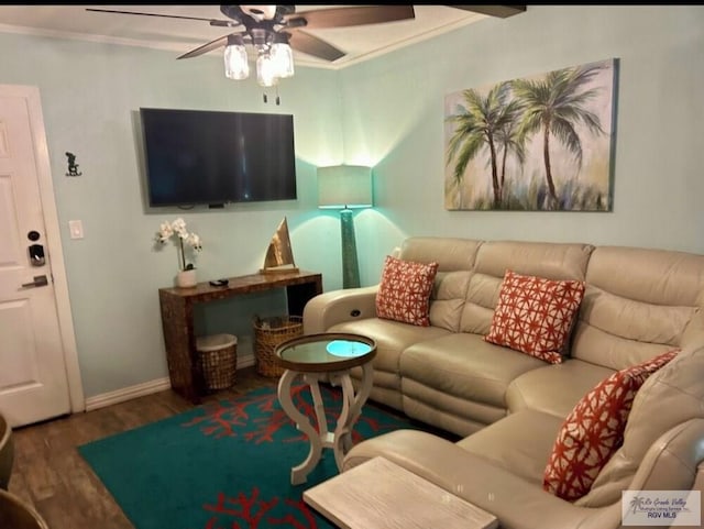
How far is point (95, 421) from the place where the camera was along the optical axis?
314 cm

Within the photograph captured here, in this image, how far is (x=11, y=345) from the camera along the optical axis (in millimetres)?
3051

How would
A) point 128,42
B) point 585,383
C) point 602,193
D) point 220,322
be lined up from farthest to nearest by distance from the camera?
point 220,322, point 128,42, point 602,193, point 585,383

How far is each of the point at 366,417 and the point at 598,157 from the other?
1981 mm

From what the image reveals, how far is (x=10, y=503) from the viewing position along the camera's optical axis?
0.74 metres

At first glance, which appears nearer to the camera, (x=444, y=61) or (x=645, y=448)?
(x=645, y=448)

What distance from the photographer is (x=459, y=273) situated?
10.7 ft

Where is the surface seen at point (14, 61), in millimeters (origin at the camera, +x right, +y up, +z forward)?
(-1978, 1194, 2912)

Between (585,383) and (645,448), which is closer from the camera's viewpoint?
(645,448)

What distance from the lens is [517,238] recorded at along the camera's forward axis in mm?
3219

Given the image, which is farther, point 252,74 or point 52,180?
point 252,74

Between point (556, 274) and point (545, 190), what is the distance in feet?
1.95

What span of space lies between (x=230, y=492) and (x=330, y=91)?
326cm

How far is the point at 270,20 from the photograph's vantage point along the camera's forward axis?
7.14 feet

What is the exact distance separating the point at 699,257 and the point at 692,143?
58 cm

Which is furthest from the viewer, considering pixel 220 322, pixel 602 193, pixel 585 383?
pixel 220 322

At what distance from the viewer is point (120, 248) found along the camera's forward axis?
3.37 m

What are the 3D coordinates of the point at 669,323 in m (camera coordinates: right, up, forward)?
(1.43, -0.27, 2.24)

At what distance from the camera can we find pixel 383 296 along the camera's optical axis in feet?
11.0

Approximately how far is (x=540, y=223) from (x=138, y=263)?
2691mm

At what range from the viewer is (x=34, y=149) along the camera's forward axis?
9.82ft

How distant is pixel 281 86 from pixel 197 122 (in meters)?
0.84

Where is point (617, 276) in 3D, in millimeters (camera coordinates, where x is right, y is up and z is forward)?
(1332, -61, 2488)
